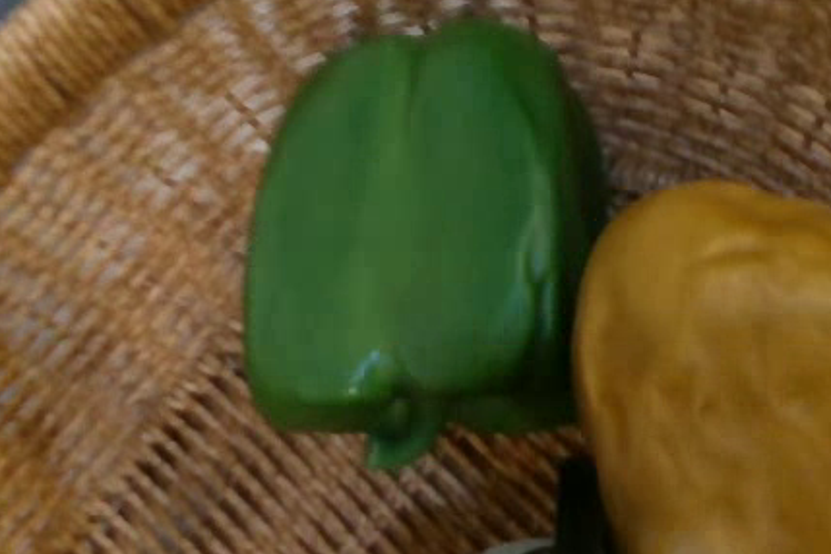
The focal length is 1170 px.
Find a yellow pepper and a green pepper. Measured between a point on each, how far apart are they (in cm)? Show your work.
Yellow pepper: pixel (758, 411), depth ≈ 15.6 cm
Green pepper: pixel (421, 246), depth ≈ 21.3 cm
Difference in the image plane ≈ 5.6 cm
Depth difference = 21.3 − 15.6 = 5.7 cm
Distance = √(difference in the image plane² + depth difference²) = √(5.6² + 5.7²) = 8.0 cm
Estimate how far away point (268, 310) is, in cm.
21.4
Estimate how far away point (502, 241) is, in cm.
21.0
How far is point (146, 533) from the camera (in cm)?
27.9
